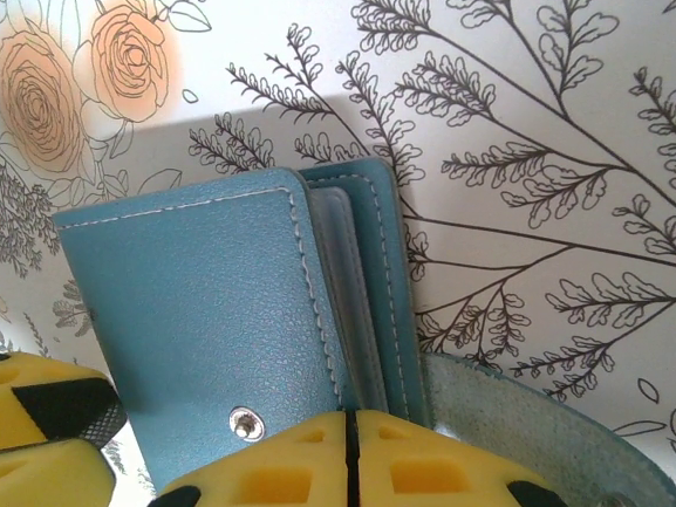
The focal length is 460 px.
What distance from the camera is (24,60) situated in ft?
0.423

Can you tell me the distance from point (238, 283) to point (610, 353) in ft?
0.228

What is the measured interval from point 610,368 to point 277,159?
0.249 feet

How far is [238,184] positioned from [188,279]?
0.081ft

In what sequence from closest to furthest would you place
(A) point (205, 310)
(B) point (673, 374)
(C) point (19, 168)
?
(B) point (673, 374) → (A) point (205, 310) → (C) point (19, 168)

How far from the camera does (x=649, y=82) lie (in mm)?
65

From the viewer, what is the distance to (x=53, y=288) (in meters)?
0.158

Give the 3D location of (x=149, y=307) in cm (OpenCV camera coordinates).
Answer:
(-4.2, 1.2, 10.2)

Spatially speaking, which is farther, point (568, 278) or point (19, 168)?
point (19, 168)

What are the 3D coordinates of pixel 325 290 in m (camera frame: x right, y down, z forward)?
(-0.002, 0.007, 0.085)

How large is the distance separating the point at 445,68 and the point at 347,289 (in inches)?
1.69

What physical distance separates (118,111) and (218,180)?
5.1 centimetres

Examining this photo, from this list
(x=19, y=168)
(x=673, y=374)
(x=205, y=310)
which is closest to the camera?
(x=673, y=374)

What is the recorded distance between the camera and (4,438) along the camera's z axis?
0.363 feet

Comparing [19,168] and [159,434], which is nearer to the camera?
[159,434]

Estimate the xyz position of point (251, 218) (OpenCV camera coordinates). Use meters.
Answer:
(-0.016, -0.007, 0.086)

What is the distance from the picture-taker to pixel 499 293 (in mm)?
84

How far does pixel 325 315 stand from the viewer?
3.38 inches

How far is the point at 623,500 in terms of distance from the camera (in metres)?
0.073

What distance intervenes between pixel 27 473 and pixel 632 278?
0.370 ft

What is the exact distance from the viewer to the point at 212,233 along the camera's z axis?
0.090m

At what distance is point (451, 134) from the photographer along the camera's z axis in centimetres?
8.0

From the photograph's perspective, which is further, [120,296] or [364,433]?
[120,296]
